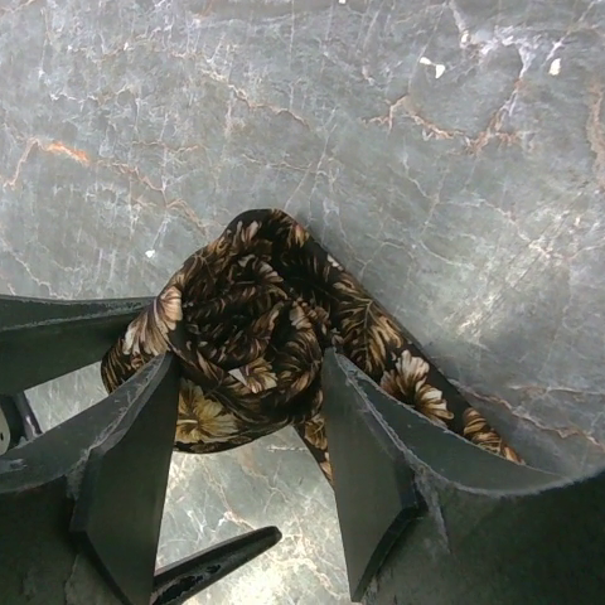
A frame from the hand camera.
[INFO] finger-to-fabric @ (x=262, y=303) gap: 0.8 in.
